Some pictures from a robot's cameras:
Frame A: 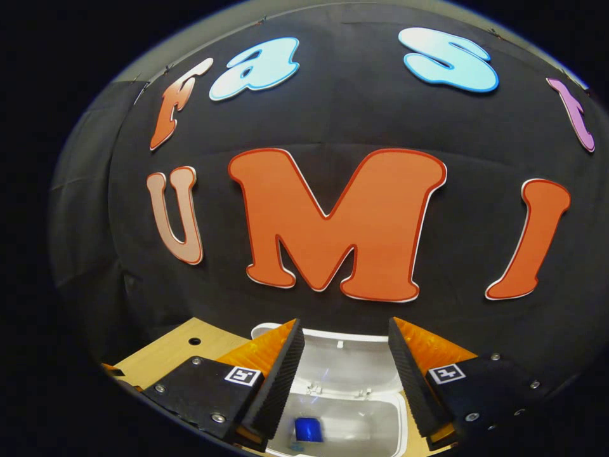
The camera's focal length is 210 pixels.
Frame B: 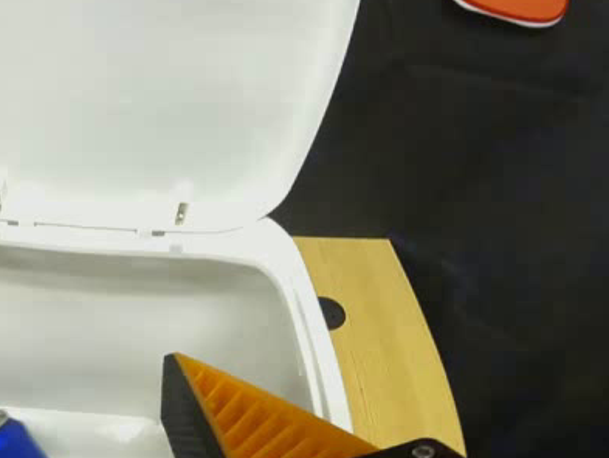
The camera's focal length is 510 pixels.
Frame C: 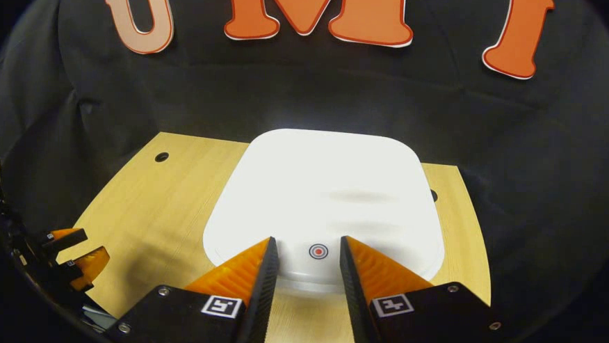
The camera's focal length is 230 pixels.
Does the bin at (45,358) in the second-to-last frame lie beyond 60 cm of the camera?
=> No.
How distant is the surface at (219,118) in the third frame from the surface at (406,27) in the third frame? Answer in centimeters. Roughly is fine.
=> 51
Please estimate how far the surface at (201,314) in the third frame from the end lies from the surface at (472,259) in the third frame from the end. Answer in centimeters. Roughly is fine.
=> 81
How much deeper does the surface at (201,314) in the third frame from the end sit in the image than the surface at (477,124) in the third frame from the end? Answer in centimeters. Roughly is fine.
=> 42
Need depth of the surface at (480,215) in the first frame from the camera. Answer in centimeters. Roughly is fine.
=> 23
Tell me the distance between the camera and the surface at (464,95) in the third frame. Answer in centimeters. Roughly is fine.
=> 35
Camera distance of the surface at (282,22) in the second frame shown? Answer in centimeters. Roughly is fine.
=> 16
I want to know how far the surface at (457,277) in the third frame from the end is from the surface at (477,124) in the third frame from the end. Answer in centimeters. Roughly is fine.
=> 30
